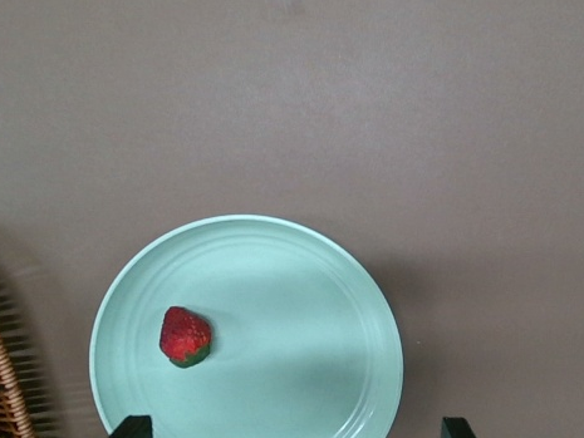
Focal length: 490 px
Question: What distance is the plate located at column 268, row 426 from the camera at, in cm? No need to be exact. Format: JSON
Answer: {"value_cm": 33}

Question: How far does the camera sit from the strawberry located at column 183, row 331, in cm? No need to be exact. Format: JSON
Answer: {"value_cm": 30}

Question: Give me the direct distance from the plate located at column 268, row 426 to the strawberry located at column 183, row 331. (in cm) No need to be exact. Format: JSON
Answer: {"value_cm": 9}

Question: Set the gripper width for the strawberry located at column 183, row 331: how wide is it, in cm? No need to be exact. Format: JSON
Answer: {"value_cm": 3}

